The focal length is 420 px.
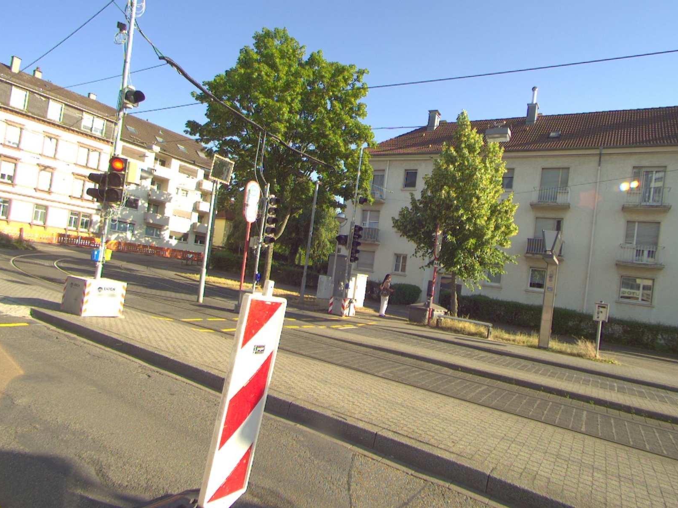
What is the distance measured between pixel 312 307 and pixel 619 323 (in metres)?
13.9

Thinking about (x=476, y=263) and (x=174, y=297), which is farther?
(x=476, y=263)

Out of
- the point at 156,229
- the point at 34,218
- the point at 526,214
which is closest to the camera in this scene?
the point at 526,214

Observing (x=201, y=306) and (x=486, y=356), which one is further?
(x=201, y=306)

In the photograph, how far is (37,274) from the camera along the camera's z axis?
1512cm

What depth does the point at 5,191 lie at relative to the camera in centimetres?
4053

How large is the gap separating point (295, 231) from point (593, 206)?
995 inches

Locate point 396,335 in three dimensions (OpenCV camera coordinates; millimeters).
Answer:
(1763, 2371, 12491)

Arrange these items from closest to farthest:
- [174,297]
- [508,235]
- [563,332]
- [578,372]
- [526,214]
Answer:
[578,372], [174,297], [508,235], [563,332], [526,214]

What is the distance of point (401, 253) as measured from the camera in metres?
29.0

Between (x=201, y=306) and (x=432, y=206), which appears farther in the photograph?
(x=432, y=206)

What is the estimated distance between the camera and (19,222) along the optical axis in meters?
41.5

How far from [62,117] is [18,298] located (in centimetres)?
4402

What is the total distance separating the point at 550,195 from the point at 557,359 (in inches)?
632

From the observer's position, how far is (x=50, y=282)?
1310 centimetres

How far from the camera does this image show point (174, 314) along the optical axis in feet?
33.4

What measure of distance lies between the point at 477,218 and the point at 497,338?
4.00 meters

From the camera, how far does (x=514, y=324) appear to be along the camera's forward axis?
20.8m

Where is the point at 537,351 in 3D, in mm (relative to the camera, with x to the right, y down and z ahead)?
(5910, 2790, 12107)

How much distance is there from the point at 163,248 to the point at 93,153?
41.8 feet

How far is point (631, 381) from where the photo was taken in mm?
9549

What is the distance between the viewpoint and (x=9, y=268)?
50.0 feet

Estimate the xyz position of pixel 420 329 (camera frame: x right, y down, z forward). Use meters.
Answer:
(2.76, 2.44, 13.90)
